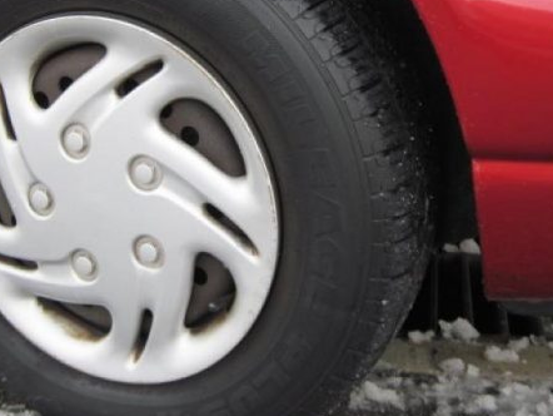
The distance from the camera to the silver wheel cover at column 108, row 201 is 134 cm.
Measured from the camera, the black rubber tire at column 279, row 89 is 125 cm away.
